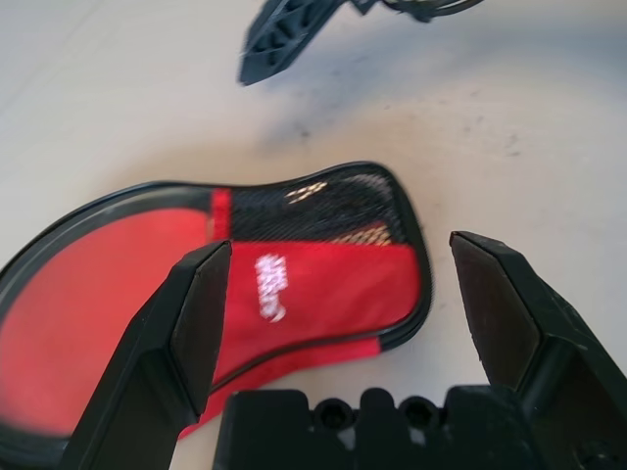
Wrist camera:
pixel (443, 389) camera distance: 18.6 cm
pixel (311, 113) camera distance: 31.2 cm
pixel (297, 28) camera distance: 23.1 cm
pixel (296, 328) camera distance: 20.7 cm
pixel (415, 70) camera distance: 31.7 cm
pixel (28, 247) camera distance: 27.7 cm
